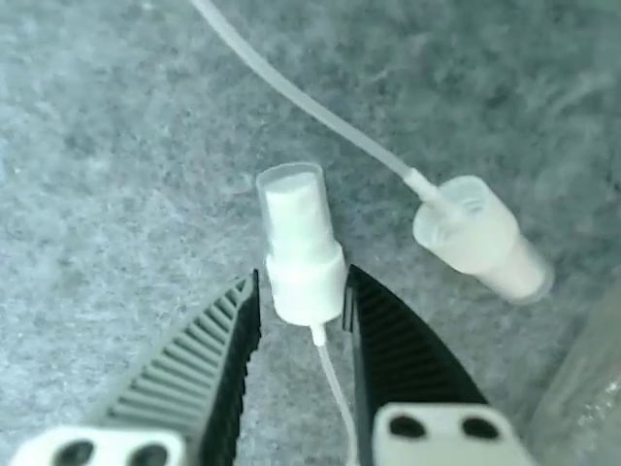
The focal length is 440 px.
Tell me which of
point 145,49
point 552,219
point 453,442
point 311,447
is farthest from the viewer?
point 311,447

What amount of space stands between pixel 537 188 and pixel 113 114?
0.401 feet

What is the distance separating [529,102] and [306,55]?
62mm

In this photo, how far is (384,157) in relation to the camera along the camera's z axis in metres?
0.12

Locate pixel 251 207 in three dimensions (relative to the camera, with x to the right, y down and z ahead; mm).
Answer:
(-17, -8, 129)

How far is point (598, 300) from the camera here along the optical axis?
155 millimetres

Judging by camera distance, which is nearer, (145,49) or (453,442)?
(453,442)

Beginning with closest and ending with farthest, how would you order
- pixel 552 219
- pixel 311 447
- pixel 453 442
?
1. pixel 453 442
2. pixel 552 219
3. pixel 311 447

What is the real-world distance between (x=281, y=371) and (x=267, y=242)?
5.3cm

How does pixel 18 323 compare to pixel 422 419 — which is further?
pixel 18 323

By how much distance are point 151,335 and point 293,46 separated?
0.337 feet

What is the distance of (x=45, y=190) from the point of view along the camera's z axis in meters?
0.12

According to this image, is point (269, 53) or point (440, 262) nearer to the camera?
point (269, 53)

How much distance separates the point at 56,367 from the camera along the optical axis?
0.15 m

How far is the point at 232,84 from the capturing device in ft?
0.37

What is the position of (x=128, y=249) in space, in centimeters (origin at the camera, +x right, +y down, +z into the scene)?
(-5.5, 0.4, 13.3)

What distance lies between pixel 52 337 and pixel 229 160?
87 millimetres

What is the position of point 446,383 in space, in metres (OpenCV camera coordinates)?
(0.028, 0.030, 0.088)

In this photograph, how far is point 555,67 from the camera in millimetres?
116

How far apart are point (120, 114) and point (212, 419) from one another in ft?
0.26

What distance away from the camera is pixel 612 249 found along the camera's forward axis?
0.475ft

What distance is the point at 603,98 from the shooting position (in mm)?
120

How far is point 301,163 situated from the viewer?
0.12 m
